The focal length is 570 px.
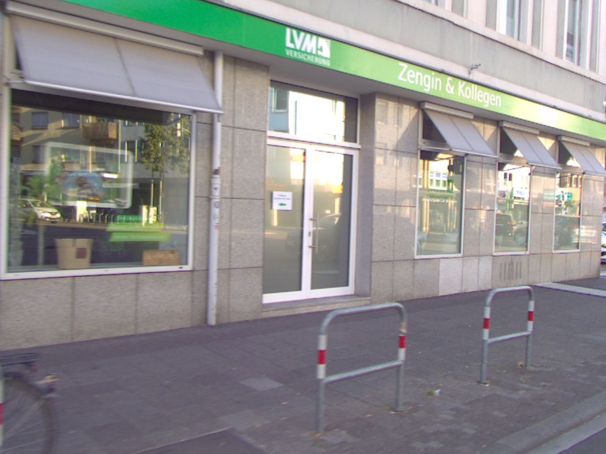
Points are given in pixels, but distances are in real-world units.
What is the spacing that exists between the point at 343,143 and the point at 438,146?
2010 millimetres

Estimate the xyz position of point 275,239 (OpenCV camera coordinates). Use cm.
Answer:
(-39, 17, 811)

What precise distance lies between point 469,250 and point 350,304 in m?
3.27

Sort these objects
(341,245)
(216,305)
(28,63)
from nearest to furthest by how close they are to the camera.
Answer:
(28,63) → (216,305) → (341,245)

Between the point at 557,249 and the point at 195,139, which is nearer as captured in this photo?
the point at 195,139

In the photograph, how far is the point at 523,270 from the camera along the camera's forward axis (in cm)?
1215

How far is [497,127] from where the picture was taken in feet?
37.0

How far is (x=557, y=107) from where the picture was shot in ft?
39.0

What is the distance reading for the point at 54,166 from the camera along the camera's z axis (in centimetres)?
625

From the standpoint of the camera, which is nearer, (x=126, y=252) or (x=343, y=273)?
(x=126, y=252)

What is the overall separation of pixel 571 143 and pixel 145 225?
10.3 meters

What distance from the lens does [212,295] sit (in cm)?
694

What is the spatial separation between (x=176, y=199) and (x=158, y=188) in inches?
20.2

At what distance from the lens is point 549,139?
500 inches

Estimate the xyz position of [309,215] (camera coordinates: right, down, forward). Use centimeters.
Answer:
(10, -17, 848)

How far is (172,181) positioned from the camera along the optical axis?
7203 mm

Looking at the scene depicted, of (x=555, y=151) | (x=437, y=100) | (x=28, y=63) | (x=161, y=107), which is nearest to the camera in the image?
(x=28, y=63)

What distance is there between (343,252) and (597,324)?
374 cm

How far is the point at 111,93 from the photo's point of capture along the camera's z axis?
547 centimetres

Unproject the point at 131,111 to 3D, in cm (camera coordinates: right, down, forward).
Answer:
(-247, -161, 807)

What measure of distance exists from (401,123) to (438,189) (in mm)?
1827

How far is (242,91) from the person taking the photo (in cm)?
721

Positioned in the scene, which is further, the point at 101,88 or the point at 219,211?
the point at 219,211
